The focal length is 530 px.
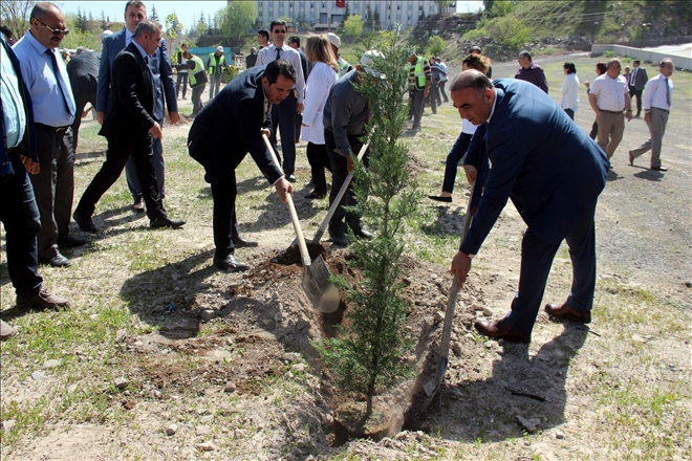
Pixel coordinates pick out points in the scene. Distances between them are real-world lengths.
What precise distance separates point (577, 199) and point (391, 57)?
1.60 metres

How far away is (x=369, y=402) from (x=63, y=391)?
5.90ft

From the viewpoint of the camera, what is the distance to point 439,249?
5.46 meters

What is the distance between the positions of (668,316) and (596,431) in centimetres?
175

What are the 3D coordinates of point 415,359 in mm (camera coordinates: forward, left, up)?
(3721, -488, -907)

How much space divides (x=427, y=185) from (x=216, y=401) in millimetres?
5479

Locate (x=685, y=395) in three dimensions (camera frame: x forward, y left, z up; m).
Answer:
(3.28, -2.10, -1.02)

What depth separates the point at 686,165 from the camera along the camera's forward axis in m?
10.4

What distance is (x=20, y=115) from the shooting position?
3.59 m

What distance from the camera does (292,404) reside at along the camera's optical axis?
10.1ft

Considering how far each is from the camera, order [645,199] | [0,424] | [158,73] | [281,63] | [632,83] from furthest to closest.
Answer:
1. [632,83]
2. [645,199]
3. [158,73]
4. [281,63]
5. [0,424]

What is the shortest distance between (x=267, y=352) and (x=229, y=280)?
1159 millimetres

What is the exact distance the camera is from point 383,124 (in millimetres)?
2607

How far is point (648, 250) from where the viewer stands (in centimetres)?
569

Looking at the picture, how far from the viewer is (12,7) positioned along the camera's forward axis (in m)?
29.4

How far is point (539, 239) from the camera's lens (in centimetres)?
352

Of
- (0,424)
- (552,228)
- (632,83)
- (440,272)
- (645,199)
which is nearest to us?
(0,424)

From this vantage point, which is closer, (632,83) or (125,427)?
(125,427)

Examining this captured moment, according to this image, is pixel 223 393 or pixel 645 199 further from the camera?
pixel 645 199

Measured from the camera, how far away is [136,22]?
5.60 m

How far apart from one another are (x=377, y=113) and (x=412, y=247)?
9.54 ft

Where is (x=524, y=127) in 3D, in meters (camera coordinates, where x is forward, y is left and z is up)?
(3.11, -1.05, 0.60)

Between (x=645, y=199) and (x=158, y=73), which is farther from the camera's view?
(x=645, y=199)
